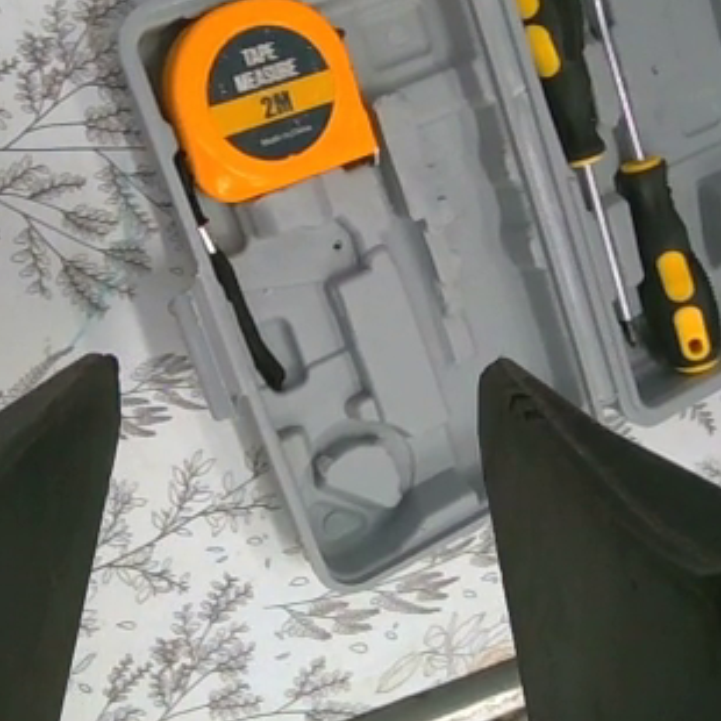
Looking at the screwdriver at x=680, y=308 and the tape measure, what sits nearer the lens is the tape measure.
In camera coordinates, the tool case has a depth of 12.3 inches.
The tape measure measures 2.3 inches across.
The tool case at x=438, y=259 and the screwdriver at x=680, y=308 sit about 3.8 inches from each other.
